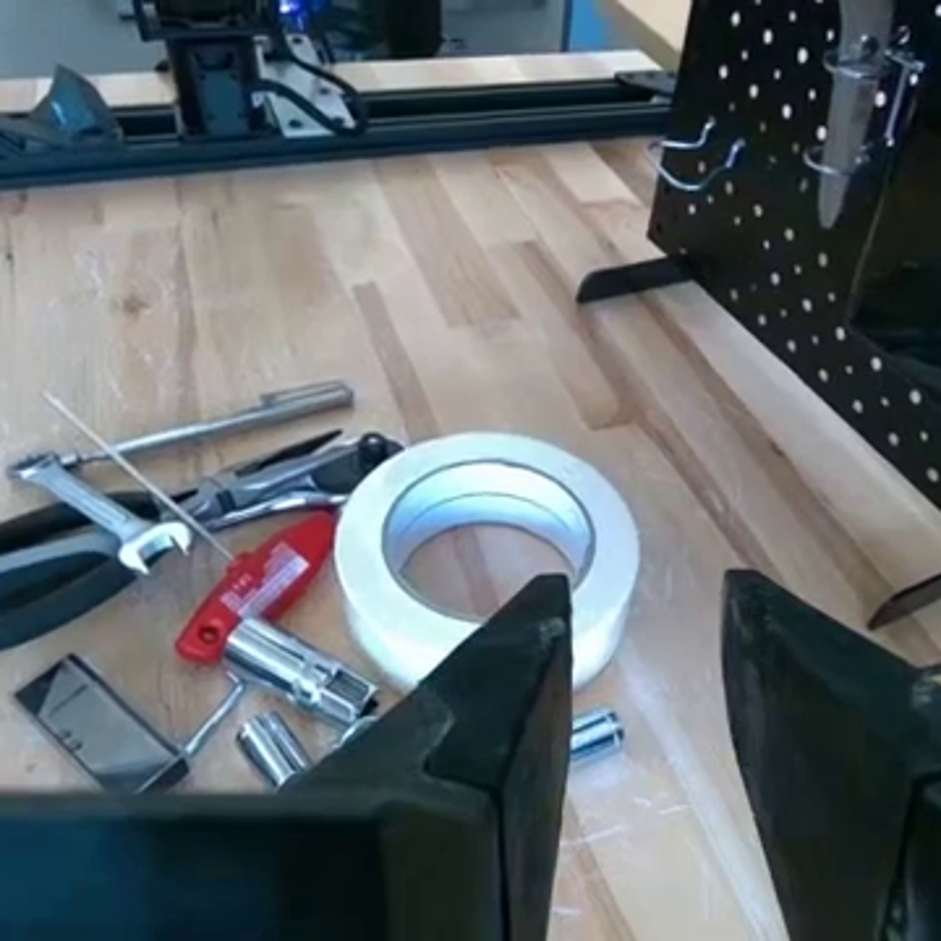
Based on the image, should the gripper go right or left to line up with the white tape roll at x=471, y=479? left
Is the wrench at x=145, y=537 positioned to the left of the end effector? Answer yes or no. yes
